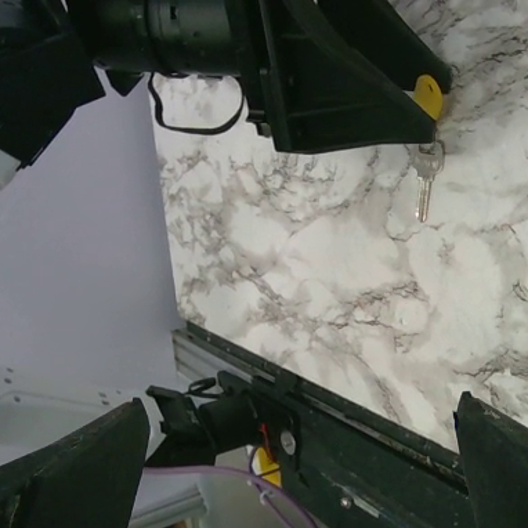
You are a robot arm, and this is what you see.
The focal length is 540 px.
Would taping a card over the right half of the image leave the yellow-orange tag @ (427,93) mostly uncovered?
no
Starting from the centre of the picture, which direction leads toward the small silver key @ (427,159), right or left?
right
